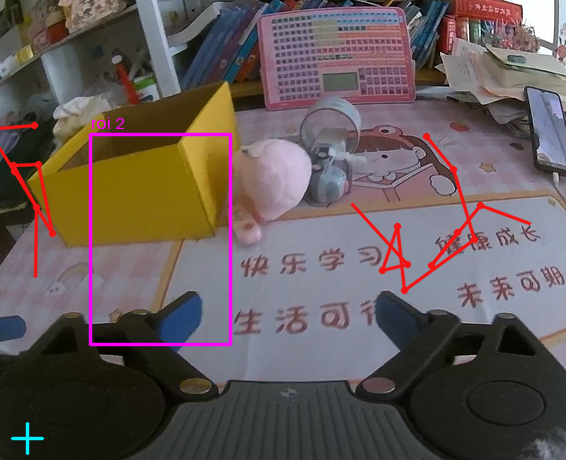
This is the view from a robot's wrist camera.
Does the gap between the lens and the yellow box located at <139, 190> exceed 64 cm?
No
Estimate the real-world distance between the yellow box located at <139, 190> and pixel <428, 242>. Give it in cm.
30.4 cm
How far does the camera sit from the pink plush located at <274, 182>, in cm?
30.4 cm
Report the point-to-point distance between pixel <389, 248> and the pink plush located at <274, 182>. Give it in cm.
13.2 cm
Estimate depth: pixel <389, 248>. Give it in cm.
29.8 cm
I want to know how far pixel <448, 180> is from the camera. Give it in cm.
36.6 cm
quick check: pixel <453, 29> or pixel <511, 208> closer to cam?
Pixel <511, 208>
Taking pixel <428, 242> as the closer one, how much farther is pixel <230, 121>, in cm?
13.9 cm
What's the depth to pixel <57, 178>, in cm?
29.2 cm
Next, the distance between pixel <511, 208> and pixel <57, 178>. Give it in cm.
54.7 cm
